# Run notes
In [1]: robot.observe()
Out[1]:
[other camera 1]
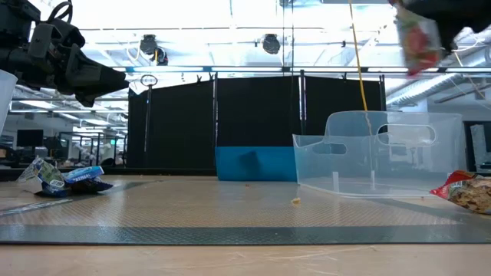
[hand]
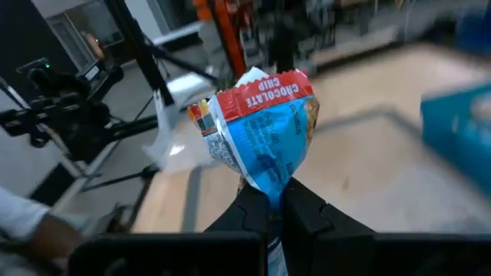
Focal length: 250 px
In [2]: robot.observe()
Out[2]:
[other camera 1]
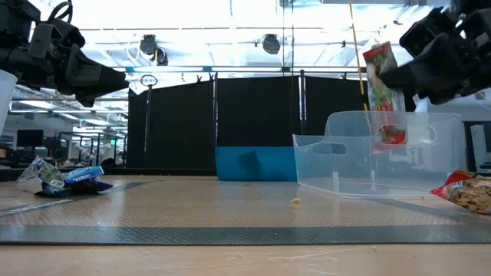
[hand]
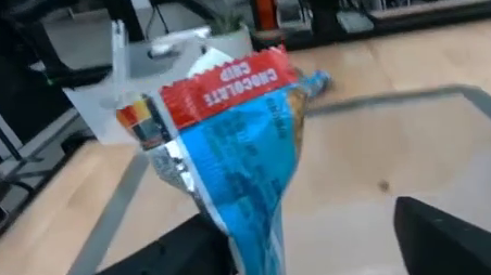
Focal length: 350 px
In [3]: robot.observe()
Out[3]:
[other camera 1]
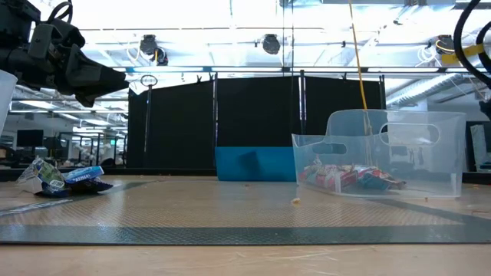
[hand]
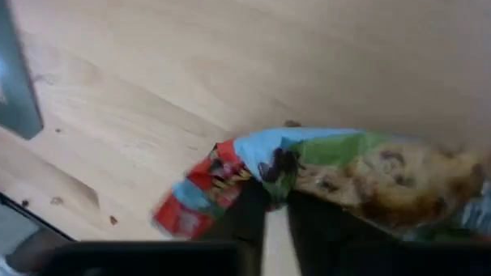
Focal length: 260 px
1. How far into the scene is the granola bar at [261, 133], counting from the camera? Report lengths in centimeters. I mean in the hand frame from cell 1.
Relative to the camera, the granola bar at [261, 133] sits at a depth of 8.3 cm.
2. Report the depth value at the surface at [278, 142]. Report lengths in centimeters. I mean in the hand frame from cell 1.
The surface at [278, 142] has a depth from the camera of 8.4 cm.
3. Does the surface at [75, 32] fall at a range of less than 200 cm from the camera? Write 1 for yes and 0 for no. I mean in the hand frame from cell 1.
0
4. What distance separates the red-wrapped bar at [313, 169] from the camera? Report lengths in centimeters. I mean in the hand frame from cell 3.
The camera is separated from the red-wrapped bar at [313, 169] by 8.2 cm.
